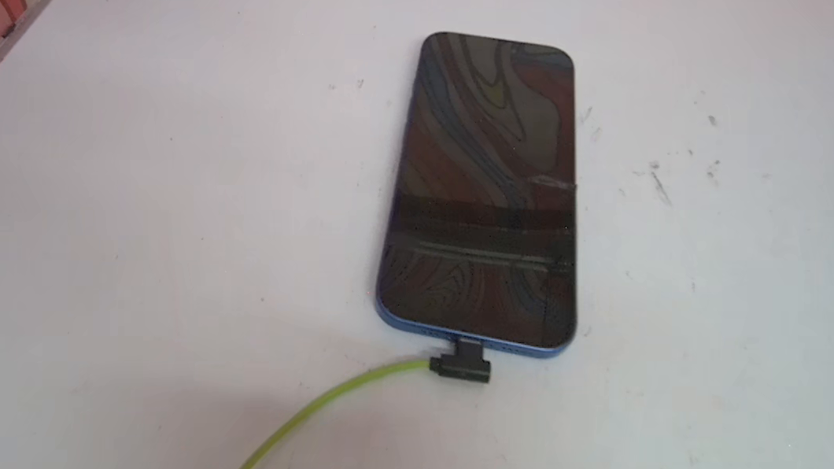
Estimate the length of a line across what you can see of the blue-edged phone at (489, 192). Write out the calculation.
Actual size ≈ 7.0 cm
Edges: (397, 177), (575, 206)
Apparent size = √((575 − 397)² + (206 − 177)²) = 180 px
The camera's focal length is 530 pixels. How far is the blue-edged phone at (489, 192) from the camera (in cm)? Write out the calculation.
Depth = focal length × actual size / apparent size = 530 × 7.0 / 180 = 20.6 cm
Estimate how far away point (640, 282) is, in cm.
20.0
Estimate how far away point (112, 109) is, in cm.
23.9
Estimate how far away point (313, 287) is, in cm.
19.6
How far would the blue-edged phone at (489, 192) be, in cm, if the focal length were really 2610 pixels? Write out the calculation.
Depth = focal length × actual size / apparent size = 2610 × 7.0 / 180 = 101.5 cm
